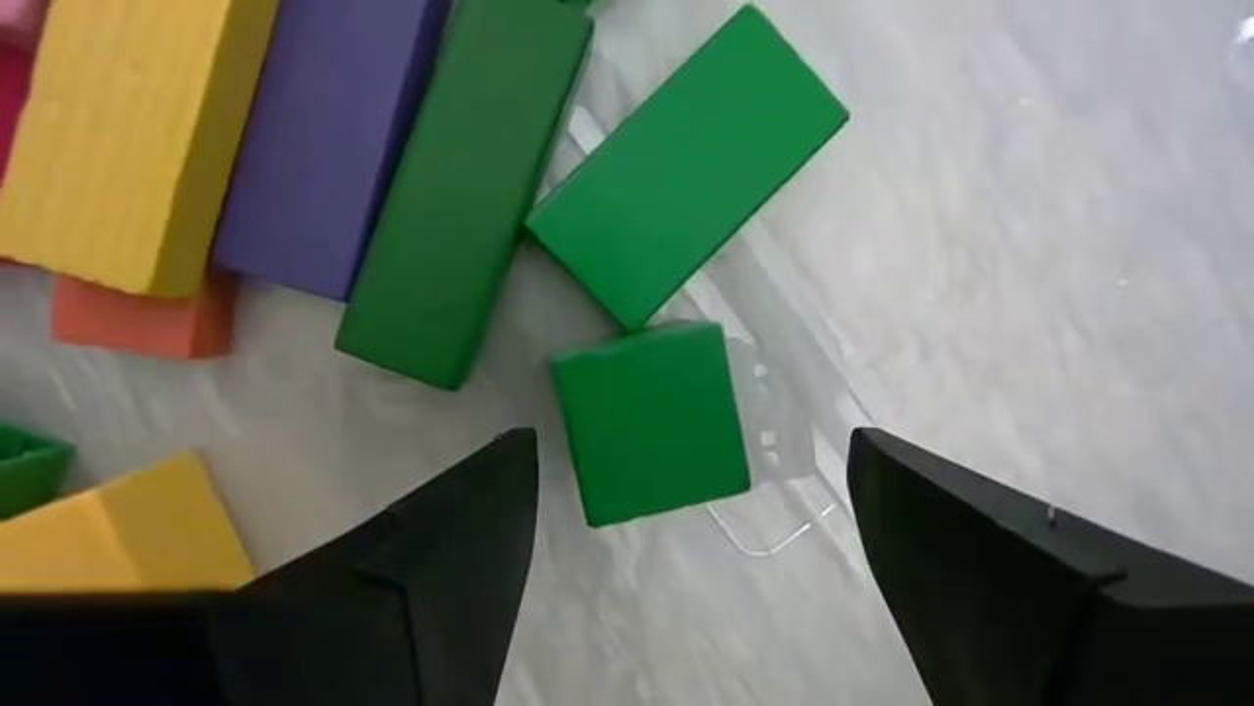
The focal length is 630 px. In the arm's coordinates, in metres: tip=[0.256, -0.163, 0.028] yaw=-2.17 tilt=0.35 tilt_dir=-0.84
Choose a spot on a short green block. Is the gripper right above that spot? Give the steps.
Short green block: pixel (651, 424)
Going straight down, the gripper lands at: (675, 450)
Offset right in the picture ~ -0.005 m
Offset up in the picture ~ 0.005 m
Picture right, in the arm's axes = (cos(yaw), sin(yaw)) = (cos(-2.17), sin(-2.17)) = (-0.564, -0.826)
Picture up, in the arm's axes = (-sin(yaw), cos(yaw)) = (0.826, -0.564)
Move = offset right * picture right + offset up * picture up = -0.005 * (-0.564, -0.826) + 0.005 * (0.826, -0.564) = (0.007, 0.001) m
Target = tip + move = (0.256, -0.163) + (0.007, 0.001) = (0.263, -0.162) m
Distance to move = sqrt(0.007**2 + 0.001**2) = 0.007 m
Lined up (within 0.02 m)? 0.007 < 0.02, so yes
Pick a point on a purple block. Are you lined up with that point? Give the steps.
Purple block: pixel (322, 136)
Going straight down, the gripper lands at: (675, 450)
Offset right in the picture ~ -0.068 m
Offset up in the picture ~ 0.060 m
Picture right, in the arm's axes = (cos(yaw), sin(yaw)) = (cos(-2.17), sin(-2.17)) = (-0.564, -0.826)
Picture up, in the arm's axes = (-sin(yaw), cos(yaw)) = (0.826, -0.564)
Move = offset right * picture right + offset up * picture up = -0.068 * (-0.564, -0.826) + 0.060 * (0.826, -0.564) = (0.088, 0.022) m
Target = tip + move = (0.256, -0.163) + (0.088, 0.022) = (0.344, -0.141) m
Distance to move = sqrt(0.088**2 + 0.022**2) = 0.091 m
Lined up (within 0.02 m)? 0.091 >= 0.02, so no
